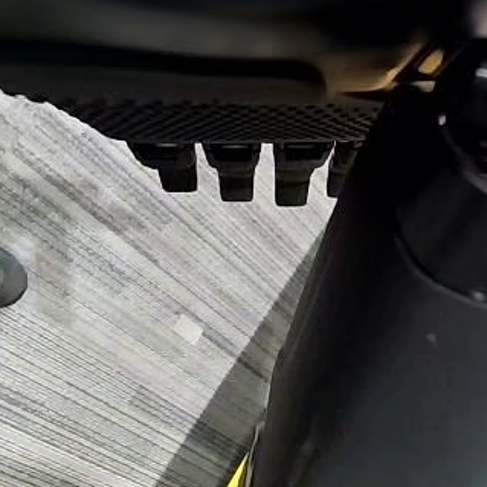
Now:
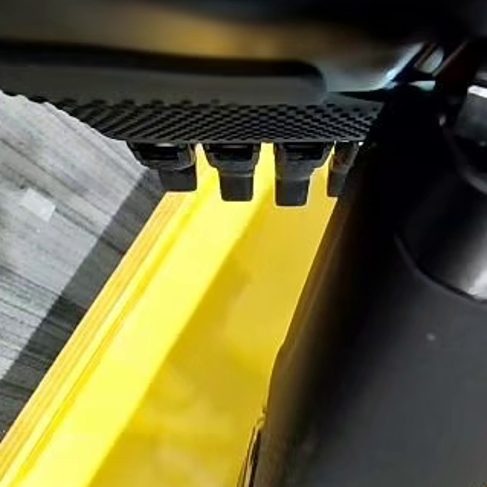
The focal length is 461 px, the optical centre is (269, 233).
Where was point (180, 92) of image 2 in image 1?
on the gripper
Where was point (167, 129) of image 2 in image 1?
on the gripper
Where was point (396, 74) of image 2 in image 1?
on the gripper
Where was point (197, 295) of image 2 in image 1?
hidden
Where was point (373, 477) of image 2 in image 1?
on the gripper
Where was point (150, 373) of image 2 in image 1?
out of view
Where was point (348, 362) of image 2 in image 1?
on the gripper
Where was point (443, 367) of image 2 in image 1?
on the gripper
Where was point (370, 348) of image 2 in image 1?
on the gripper
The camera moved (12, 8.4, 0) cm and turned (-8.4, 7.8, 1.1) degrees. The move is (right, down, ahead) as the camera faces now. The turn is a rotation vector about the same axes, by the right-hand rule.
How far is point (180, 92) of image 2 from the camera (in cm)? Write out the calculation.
In image 1: it moves with the camera, so can't triangulate
Depth ≈ 7.0 cm
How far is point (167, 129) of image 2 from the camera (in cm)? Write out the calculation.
In image 1: it moves with the camera, so can't triangulate
Depth ≈ 9.5 cm
